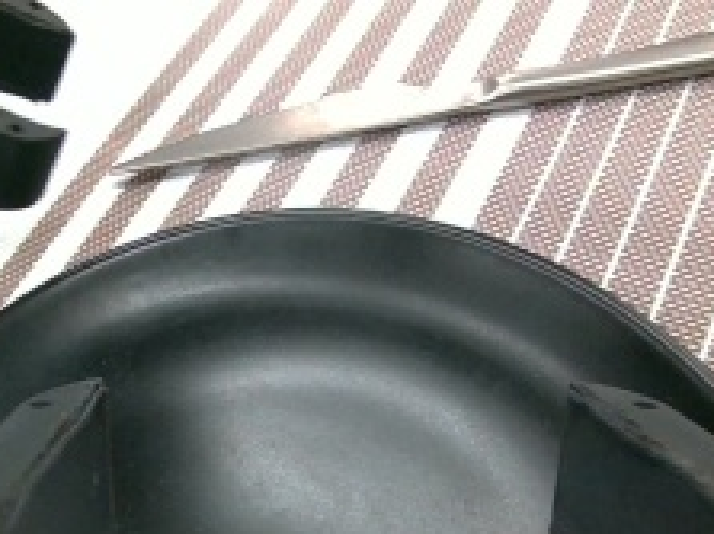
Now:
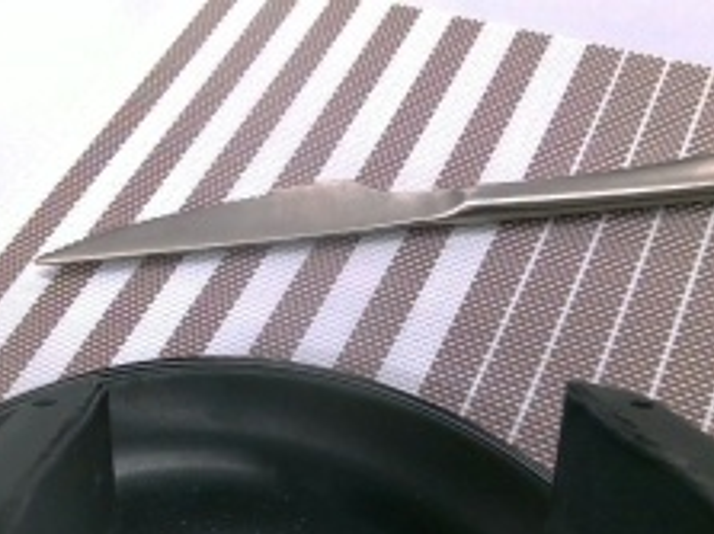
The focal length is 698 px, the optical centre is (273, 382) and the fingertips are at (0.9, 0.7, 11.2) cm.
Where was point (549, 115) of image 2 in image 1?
[584, 5]
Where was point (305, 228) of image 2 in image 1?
[352, 125]
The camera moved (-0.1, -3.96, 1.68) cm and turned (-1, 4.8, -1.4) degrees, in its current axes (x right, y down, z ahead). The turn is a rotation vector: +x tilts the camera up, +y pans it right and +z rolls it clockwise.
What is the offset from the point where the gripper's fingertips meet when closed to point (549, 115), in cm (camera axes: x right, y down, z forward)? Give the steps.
Match in image 1: (584, 5)
Lens distortion: small
Without the rotation = (584, 5) rotated by (1, -4.8, 1.4) degrees = (528, 9)
Disparity in y = 9 − 115 = -106 px
Pixels from centre = 9 − 382 = -373 px
Depth = (focal length × move down − pixels from centre × move ahead) / disparity = (698 × (-3.96) − (-373) × 1.68) / (-106) = (-2764.08 − (-626.64)) / (-106) = -2137.44 / (-106) = 20.2 cm
Right of the camera = (x − centre x) × depth / focal length = (549 − 273) × 20.2 / 698 = 8.0 cm
Down from the camera = (y − centre y) × depth / focal length = (115 − 382) × 20.2 / 698 = -7.7 cm
Offset = (right, down, depth) − fingertips = (8.0, -7.7, 20.2) − (0.9, 0.7, 11.2) = (7.1, -8.4, 9.0) cm
If I closed now, would that point be between the fingertips? no
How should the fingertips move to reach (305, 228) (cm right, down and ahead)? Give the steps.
Match in image 1: (352, 125)
Lens distortion: small
Without the rotation = (352, 125) rotated by (1, -4.8, 1.4) degrees = (300, 114)
Disparity in y = 114 − 228 = -114 px
Pixels from centre = 114 − 382 = -268 px
Depth = (focal length × move down − pixels from centre × move ahead) / disparity = (698 × (-3.96) − (-268) × 1.68) / (-114) = (-2764.08 − (-450.24)) / (-114) = -2313.84 / (-114) = 20.3 cm
Right of the camera = (x − centre x) × depth / focal length = (305 − 273) × 20.3 / 698 = 0.9 cm
Down from the camera = (y − centre y) × depth / focal length = (228 − 382) × 20.3 / 698 = -4.5 cm
Offset = (right, down, depth) − fingertips = (0.9, -4.5, 20.3) − (0.9, 0.7, 11.2) = (0.0, -5.2, 9.1) cm
If I closed now, would that point be between the fingertips? no
